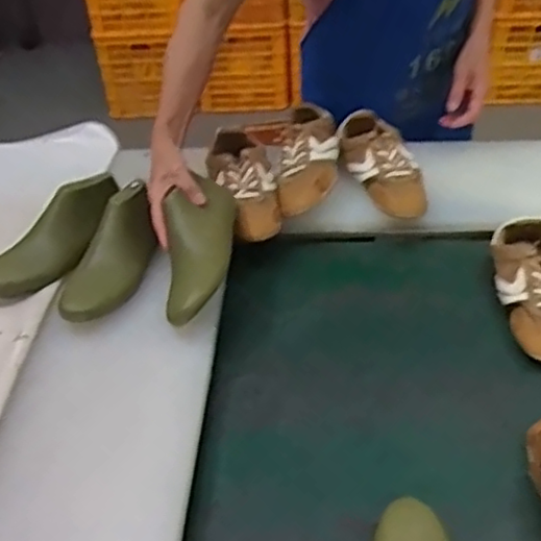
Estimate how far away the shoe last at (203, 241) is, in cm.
91.5
